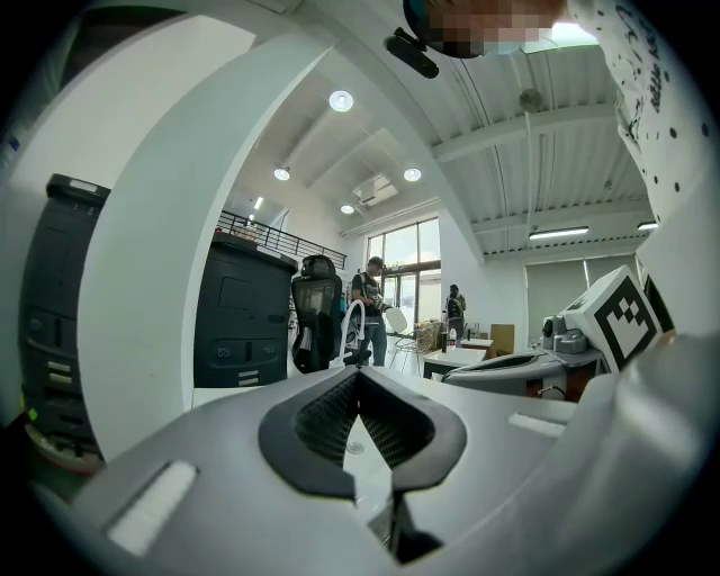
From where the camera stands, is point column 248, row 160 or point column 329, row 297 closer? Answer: point column 329, row 297
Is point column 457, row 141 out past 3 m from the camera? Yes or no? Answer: no
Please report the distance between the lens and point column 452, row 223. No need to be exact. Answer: 4.8 m
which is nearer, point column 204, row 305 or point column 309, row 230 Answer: point column 204, row 305
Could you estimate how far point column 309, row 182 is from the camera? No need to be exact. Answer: 5.7 m
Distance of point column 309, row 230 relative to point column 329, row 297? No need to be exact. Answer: 5.9 m
